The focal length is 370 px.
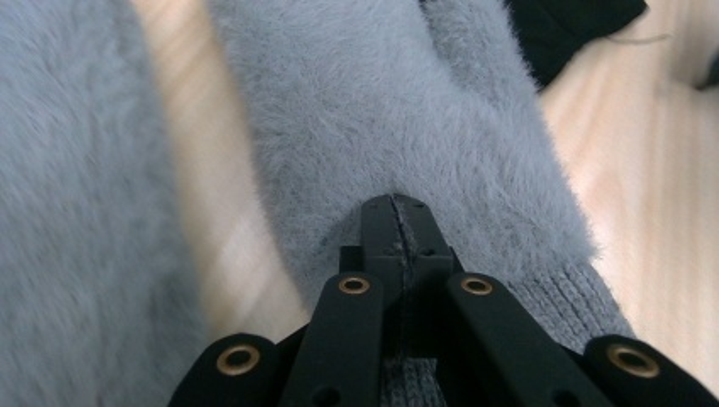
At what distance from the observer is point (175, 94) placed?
138 mm

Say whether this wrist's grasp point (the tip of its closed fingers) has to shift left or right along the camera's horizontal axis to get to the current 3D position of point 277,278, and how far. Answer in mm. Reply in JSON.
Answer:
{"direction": "left", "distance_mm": 35}

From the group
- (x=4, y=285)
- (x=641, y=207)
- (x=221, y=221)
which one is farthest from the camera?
(x=641, y=207)

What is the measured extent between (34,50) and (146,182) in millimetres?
66

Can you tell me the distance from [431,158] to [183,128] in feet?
0.292

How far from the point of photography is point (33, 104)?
4.26 inches

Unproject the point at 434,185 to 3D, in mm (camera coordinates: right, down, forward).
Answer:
(24, -6, 115)

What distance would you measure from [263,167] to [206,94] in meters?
0.049

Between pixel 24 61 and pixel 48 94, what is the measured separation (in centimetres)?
1.6

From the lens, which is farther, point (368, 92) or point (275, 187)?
point (368, 92)

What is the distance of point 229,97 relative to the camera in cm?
13.6

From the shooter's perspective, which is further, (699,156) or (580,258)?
(699,156)

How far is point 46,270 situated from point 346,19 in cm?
12.6

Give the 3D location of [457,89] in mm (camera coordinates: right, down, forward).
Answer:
(37, -43, 138)

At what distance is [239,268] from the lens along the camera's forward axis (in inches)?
4.59

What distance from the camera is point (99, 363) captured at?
8.4 cm

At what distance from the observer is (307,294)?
0.107 metres

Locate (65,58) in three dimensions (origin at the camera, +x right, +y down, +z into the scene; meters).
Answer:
(-0.097, -0.048, 0.120)

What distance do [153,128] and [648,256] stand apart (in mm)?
180

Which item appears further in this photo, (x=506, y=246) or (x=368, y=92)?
(x=368, y=92)

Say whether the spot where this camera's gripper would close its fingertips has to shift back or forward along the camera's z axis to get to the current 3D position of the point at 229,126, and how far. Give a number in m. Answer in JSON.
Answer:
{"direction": "forward", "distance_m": 0.020}

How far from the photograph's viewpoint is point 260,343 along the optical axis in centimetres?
6.0

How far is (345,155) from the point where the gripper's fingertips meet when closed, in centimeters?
2.7

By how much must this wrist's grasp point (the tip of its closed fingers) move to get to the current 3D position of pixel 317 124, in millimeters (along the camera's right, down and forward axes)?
(-23, -33, 6)

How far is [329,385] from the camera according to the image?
0.049 metres

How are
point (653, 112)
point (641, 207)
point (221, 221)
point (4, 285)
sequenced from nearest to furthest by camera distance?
point (4, 285)
point (221, 221)
point (641, 207)
point (653, 112)

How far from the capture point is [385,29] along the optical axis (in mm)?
146
